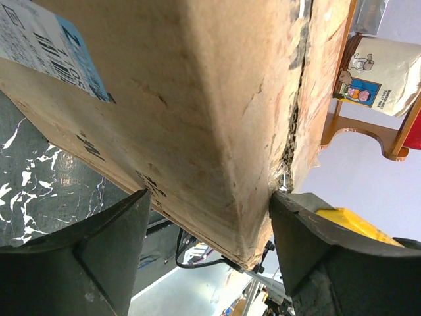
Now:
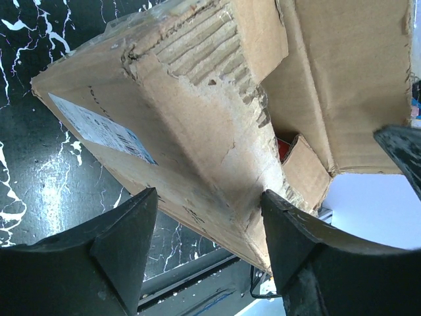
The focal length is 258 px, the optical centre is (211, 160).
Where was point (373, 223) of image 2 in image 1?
hidden
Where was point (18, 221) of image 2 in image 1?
out of view
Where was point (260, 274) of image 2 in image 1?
[187, 241]
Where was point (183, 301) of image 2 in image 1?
hidden
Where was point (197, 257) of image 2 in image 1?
hidden
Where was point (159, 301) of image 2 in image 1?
hidden
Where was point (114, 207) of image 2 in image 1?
[5, 146]
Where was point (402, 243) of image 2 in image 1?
hidden
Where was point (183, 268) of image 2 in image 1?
hidden
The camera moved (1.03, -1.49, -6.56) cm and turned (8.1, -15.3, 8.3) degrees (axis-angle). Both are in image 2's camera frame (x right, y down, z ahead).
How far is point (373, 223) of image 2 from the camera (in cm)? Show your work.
Same point in image 1: hidden, so can't triangulate
Depth by eye ≈ 73.8 cm
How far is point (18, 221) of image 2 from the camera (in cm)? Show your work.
Same point in image 1: out of view, so can't triangulate
Depth by eye ≈ 24.6 cm
